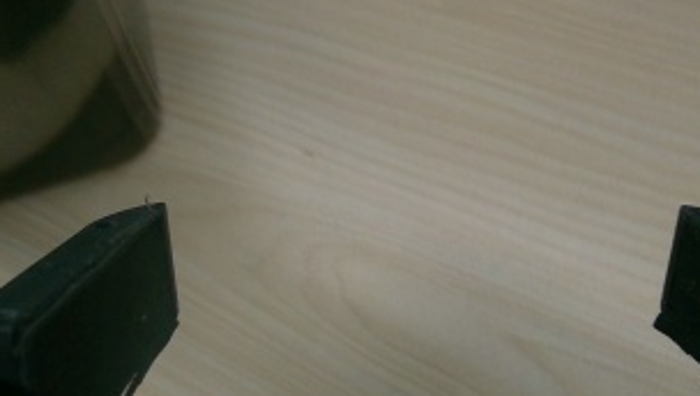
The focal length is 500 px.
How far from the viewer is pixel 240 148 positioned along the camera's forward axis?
23.1cm

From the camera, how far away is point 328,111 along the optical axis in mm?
237

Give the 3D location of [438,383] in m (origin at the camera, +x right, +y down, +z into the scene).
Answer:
(0.031, 0.064, 0.174)

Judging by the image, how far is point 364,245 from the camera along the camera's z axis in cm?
20.1

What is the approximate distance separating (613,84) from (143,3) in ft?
0.845

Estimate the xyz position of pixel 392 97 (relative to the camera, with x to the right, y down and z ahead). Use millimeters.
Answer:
(21, -48, 239)

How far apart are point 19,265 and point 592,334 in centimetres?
22.4

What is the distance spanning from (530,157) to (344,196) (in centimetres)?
8.4

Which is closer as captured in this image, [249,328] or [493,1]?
[249,328]

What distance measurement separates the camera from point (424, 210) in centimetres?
20.7

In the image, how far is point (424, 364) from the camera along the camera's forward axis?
0.177m

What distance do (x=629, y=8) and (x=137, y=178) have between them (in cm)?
26.6

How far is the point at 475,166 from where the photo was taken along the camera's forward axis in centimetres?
21.6

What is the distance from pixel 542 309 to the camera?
18.3 cm

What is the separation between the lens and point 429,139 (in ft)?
0.739

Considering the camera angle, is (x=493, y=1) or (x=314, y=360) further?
(x=493, y=1)
